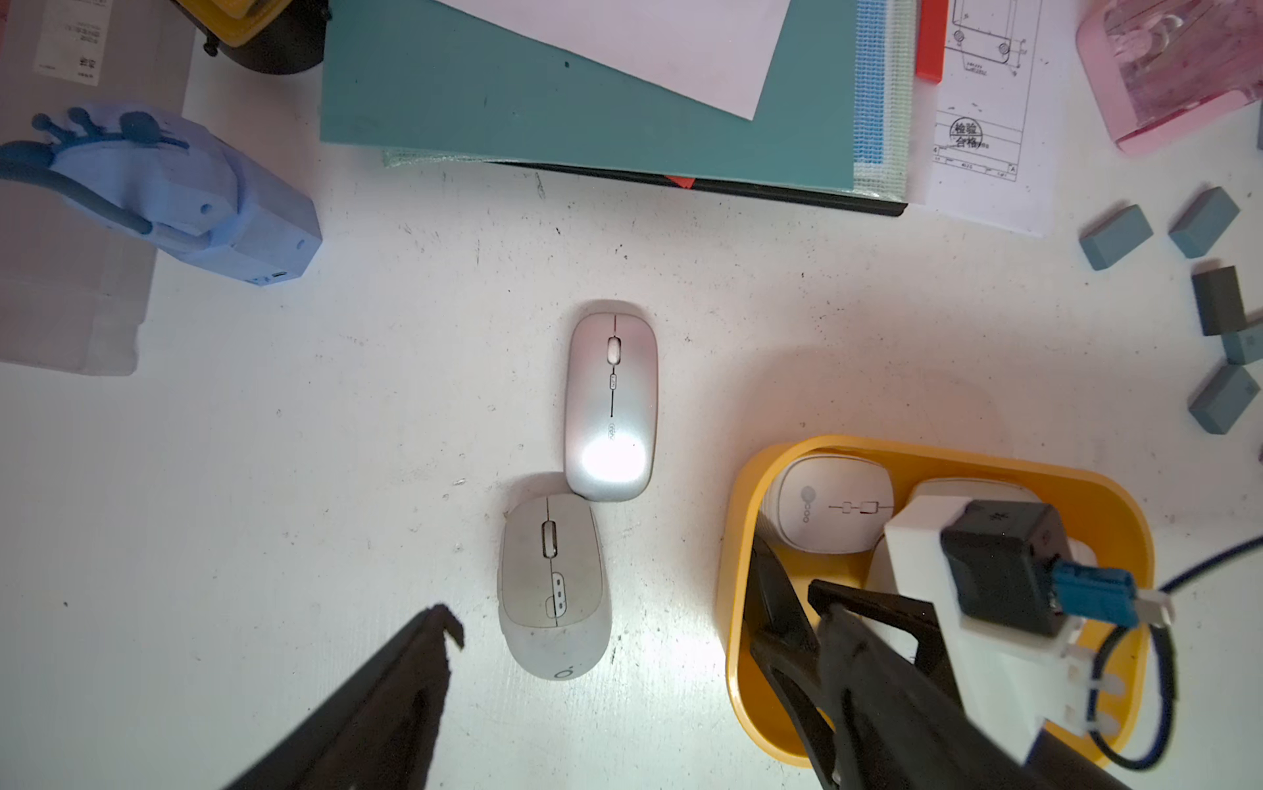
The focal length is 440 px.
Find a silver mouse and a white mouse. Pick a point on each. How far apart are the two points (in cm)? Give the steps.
Silver mouse: at (612, 380), depth ≈ 26.6 cm
White mouse: at (554, 585), depth ≈ 24.8 cm
Offset across the image ≈ 11.3 cm
Depth offset = 26.6 − 24.8 = 1.8 cm
Distance = √(offset across the image² + depth offset²) = √(11.3² + 1.8²) = 11.4 cm
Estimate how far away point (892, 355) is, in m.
0.306
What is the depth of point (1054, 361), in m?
0.316
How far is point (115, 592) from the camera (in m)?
0.260
